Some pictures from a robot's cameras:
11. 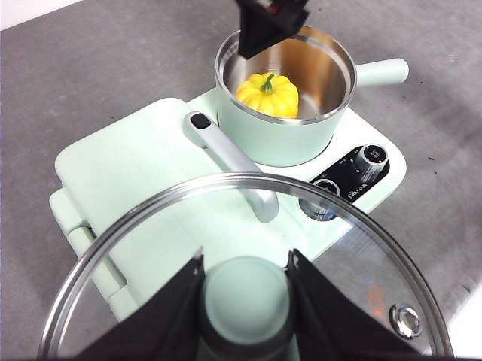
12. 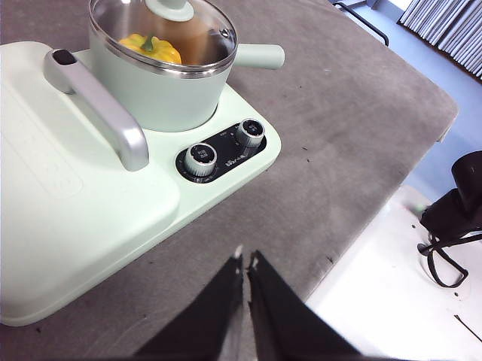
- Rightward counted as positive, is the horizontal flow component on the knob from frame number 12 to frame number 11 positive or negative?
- Positive
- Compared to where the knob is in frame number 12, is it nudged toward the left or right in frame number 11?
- Right
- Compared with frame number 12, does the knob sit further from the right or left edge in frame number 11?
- Left
